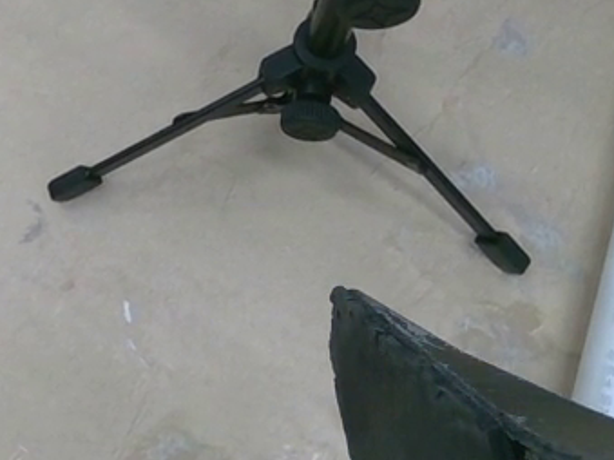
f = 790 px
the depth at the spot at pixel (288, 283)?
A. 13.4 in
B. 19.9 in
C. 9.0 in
A
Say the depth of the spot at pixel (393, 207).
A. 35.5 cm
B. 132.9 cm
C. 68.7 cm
A
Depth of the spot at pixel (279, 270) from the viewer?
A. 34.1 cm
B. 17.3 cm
A
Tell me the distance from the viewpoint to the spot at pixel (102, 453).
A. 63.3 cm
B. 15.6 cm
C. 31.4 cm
C
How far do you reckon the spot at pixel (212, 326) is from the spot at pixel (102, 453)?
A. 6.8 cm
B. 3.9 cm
A
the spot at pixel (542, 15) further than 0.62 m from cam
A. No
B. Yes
A
